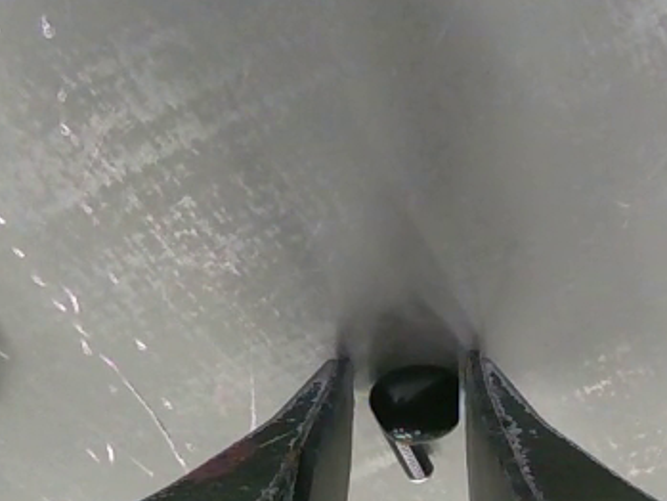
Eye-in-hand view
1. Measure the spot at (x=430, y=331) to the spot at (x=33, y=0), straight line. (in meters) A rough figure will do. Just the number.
0.09
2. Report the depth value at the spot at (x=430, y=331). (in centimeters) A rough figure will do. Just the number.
14
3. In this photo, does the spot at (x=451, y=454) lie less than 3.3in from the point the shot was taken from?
No
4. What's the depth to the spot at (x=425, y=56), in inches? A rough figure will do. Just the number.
5
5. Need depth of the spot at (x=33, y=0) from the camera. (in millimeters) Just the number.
122
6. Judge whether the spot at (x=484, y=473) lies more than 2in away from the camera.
Yes
